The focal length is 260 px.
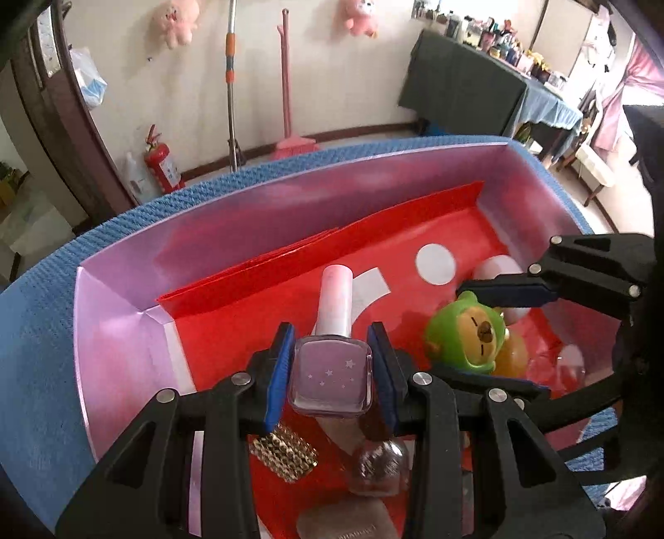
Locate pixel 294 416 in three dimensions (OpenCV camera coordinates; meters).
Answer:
(-0.020, 0.084, 0.124)

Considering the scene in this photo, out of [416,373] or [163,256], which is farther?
[163,256]

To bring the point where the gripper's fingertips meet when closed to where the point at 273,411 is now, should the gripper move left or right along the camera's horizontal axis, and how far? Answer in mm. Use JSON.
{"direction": "left", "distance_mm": 18}

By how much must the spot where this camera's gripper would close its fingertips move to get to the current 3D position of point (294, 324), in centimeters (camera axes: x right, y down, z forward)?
(-2.1, 0.1, 1.8)

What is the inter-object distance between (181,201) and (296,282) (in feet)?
0.424

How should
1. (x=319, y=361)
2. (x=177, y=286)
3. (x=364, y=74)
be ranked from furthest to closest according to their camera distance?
(x=364, y=74) → (x=177, y=286) → (x=319, y=361)

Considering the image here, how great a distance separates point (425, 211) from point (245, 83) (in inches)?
43.45

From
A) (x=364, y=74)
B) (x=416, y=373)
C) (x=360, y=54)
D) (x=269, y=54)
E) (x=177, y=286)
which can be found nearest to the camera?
(x=416, y=373)

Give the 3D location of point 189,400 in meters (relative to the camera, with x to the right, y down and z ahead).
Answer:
(-0.046, 0.045, 0.066)

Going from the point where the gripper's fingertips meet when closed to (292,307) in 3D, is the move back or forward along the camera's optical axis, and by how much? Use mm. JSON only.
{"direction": "forward", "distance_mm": 22}

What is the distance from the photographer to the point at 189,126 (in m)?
0.917

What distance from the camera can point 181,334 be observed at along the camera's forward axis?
13.6 centimetres

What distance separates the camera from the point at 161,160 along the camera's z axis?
87.6 cm

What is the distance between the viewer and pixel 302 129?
123.3 cm

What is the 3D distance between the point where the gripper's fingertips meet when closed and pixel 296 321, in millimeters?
27

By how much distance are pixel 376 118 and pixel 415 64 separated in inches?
16.84

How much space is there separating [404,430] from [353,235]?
0.383 ft

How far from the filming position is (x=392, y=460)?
9.4 cm

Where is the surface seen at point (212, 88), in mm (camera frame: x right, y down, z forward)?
(-499, -747, 811)

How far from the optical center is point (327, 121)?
49.08 inches

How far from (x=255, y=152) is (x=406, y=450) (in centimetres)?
138.4

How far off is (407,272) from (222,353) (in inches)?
5.14

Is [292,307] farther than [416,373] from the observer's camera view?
Yes

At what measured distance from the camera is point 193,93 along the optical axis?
0.788 meters

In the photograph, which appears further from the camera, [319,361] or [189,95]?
[189,95]

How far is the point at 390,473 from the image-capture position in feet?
0.295

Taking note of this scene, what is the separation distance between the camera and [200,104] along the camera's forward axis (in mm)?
852
